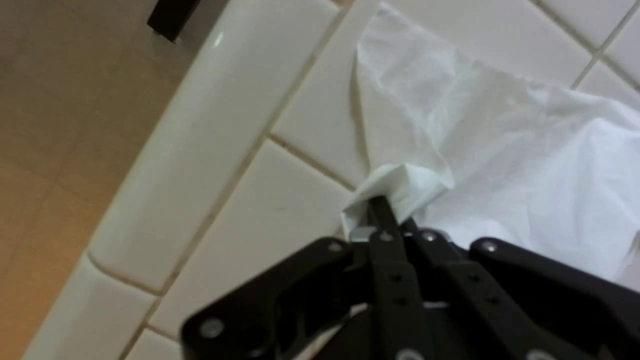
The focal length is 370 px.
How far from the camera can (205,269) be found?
172 millimetres

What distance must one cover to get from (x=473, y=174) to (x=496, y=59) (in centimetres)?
5.1

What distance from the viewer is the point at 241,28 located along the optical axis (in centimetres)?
14.7

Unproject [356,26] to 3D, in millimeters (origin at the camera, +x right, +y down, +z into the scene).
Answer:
(14, -63, 151)

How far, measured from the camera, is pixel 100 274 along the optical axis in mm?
167

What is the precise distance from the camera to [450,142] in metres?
0.163

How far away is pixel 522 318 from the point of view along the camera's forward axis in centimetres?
8.1

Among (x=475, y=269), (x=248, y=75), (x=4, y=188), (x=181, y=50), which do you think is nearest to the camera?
(x=475, y=269)

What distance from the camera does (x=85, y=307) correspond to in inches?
6.71

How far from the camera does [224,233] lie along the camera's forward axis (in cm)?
16.8

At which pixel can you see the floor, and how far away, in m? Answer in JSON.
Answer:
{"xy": [90, 145], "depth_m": 1.024}

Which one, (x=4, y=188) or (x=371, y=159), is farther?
(x=4, y=188)

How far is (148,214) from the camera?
0.163m

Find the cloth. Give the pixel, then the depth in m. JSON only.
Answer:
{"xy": [504, 165], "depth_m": 0.167}

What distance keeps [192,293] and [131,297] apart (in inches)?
1.09

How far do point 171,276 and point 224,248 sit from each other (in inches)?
1.11

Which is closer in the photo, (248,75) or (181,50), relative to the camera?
(248,75)

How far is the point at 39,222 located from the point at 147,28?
644mm

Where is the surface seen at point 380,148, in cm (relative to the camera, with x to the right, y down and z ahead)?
(2.6, -1.5, 16.1)
